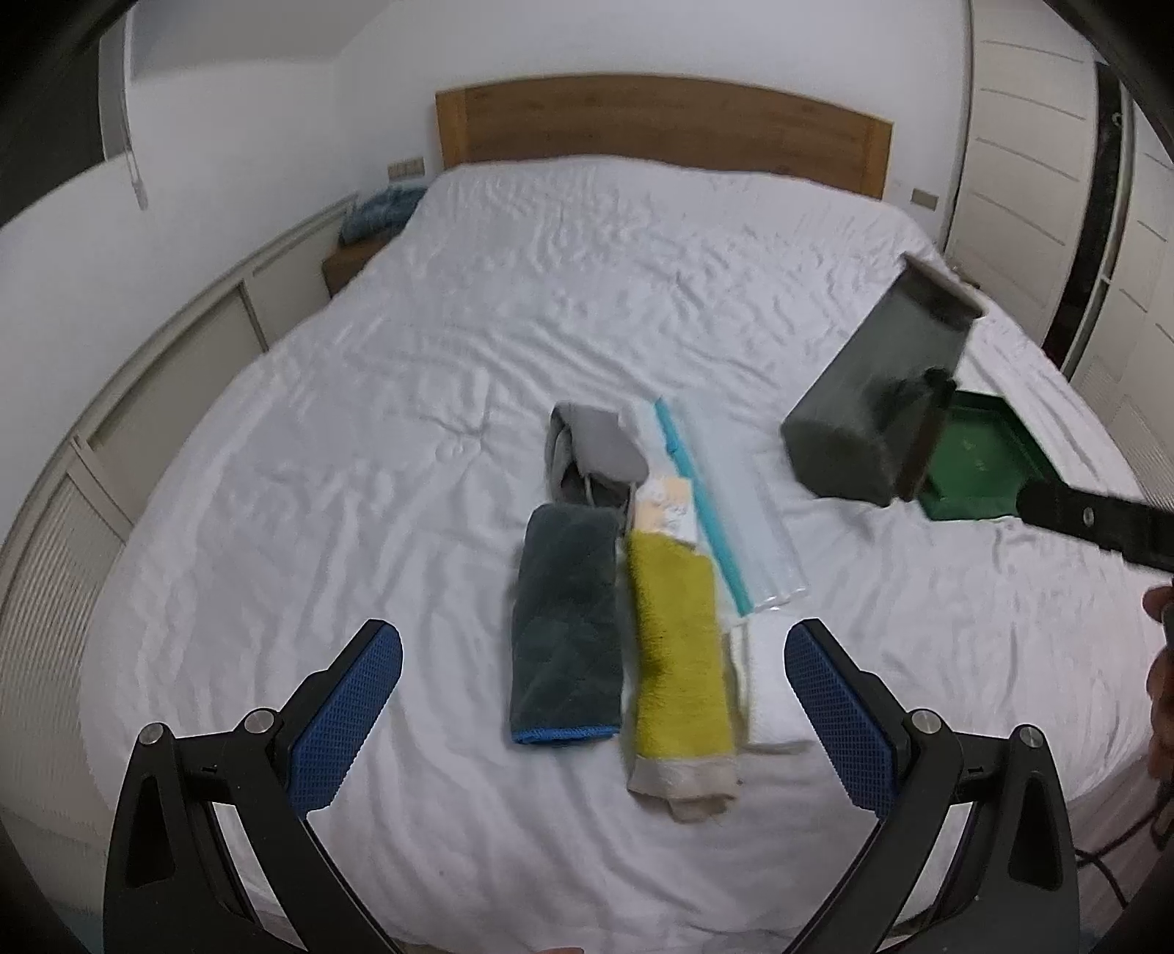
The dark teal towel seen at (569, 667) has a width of 7cm.
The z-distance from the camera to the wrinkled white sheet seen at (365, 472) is 43cm.
